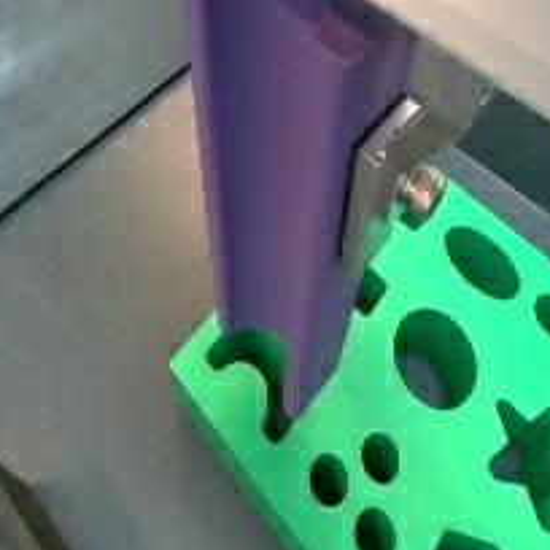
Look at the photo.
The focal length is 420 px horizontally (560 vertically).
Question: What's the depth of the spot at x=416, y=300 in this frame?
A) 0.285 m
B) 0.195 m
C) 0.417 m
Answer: A

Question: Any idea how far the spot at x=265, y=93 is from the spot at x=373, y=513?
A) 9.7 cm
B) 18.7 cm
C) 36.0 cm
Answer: B

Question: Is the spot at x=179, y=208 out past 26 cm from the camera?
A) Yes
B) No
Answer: A

